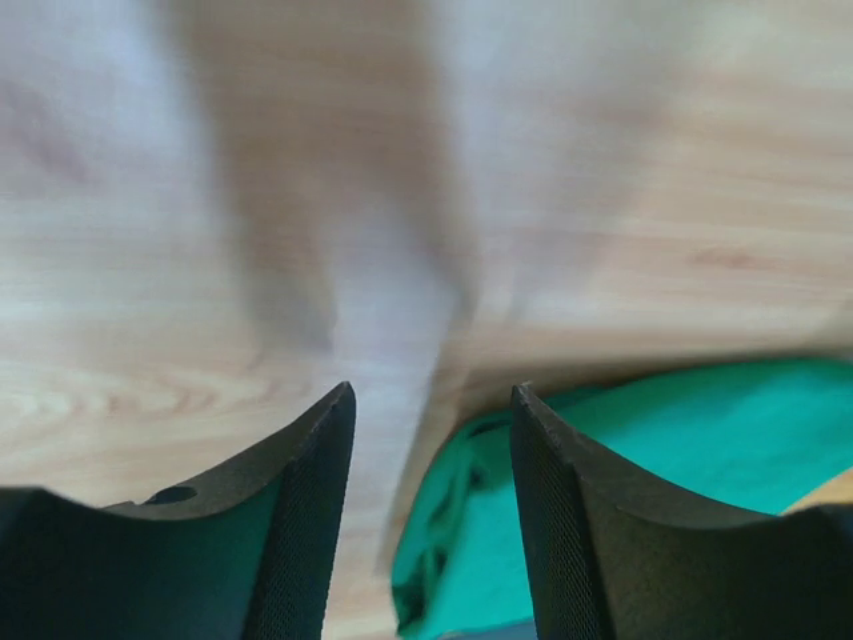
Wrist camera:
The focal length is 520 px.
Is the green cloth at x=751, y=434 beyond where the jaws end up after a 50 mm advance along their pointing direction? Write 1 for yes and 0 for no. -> 0
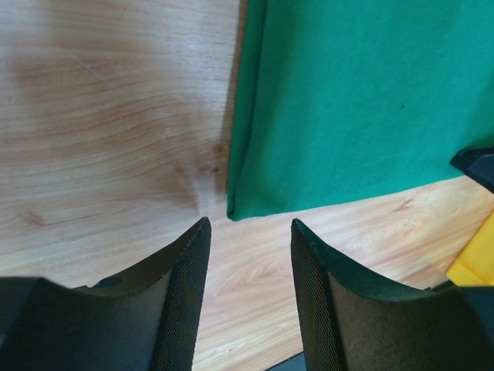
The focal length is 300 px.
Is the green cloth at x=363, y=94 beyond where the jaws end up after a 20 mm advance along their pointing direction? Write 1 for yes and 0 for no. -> 1
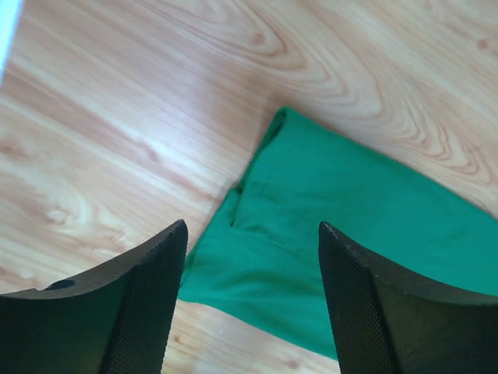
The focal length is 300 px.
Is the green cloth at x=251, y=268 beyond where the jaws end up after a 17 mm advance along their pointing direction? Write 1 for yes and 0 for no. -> 1
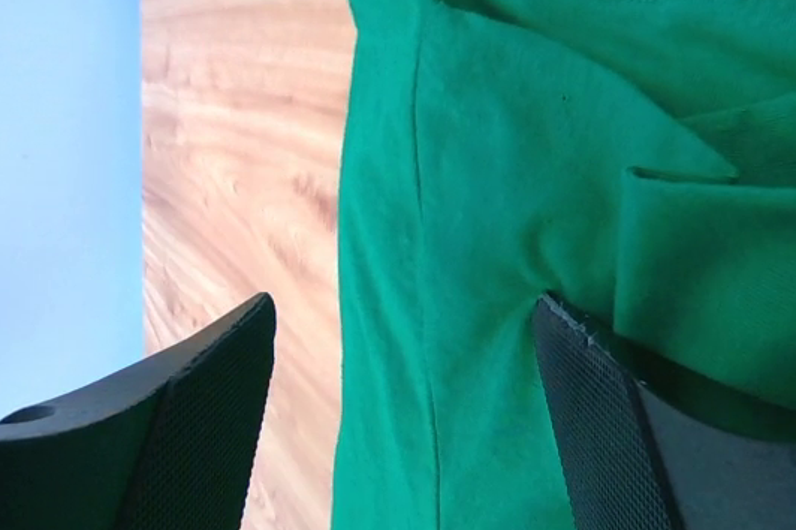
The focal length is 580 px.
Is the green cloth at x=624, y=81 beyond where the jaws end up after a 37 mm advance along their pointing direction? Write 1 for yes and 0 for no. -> 0
